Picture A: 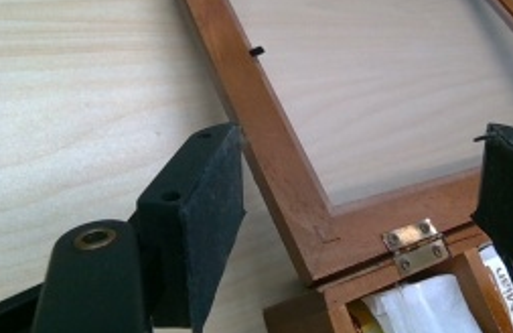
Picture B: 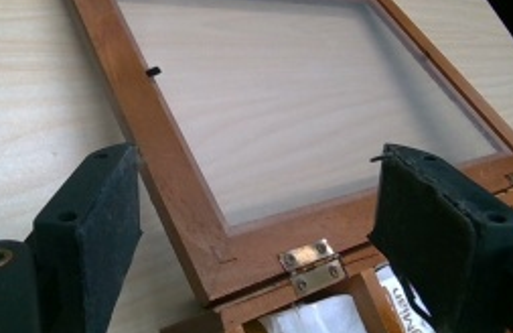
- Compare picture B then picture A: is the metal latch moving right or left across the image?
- Right
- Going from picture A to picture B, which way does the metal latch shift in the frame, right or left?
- Left
